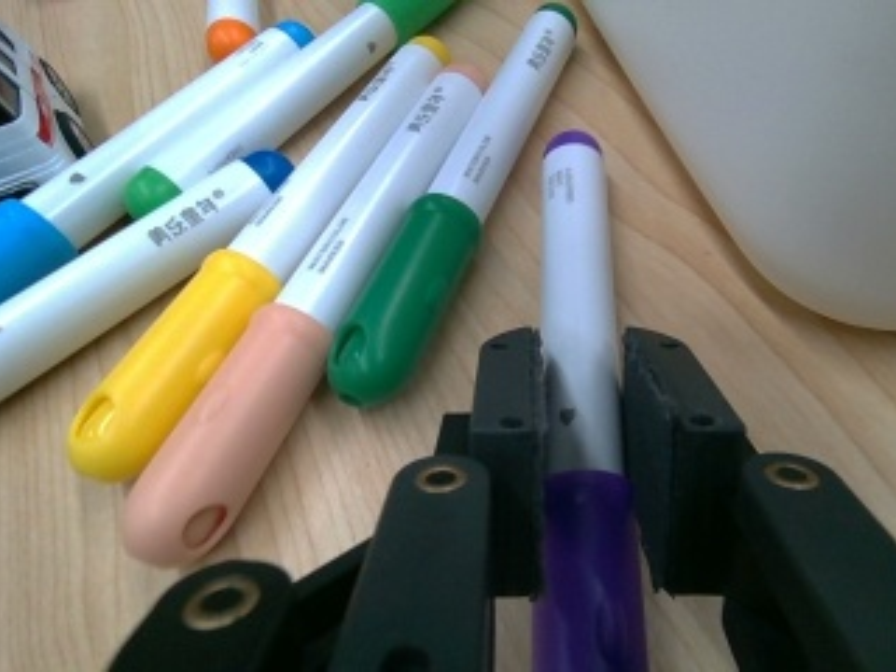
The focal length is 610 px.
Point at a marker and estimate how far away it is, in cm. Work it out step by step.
Pixel: (23, 337)
Edge pixels: (82, 255), (123, 318)
Apparent size = √((123 − 82)² + (318 − 255)²) = 75 px
Real size ≈ 1.5 cm
Distance from the camera = focal length × real size ÷ apparent size = 610 × 1.5 ÷ 75 = 12.2 cm
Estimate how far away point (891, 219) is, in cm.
10.1
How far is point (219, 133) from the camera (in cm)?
14.7
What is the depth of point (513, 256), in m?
0.141
